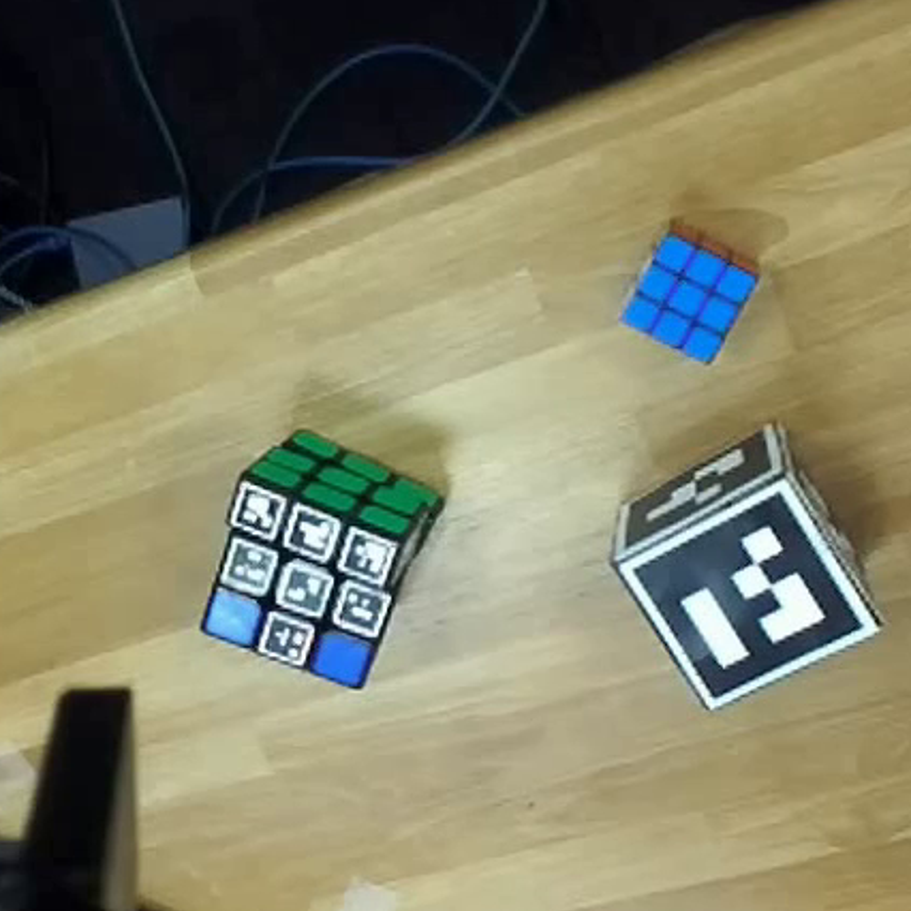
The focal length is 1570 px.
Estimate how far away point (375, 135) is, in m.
1.229
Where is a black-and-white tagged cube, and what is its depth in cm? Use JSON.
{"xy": [736, 563], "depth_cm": 45.9}
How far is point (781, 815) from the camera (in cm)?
53.9
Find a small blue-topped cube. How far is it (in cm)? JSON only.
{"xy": [698, 279], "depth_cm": 46.0}
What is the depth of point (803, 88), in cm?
46.4
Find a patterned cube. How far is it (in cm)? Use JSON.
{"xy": [328, 514], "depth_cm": 48.0}
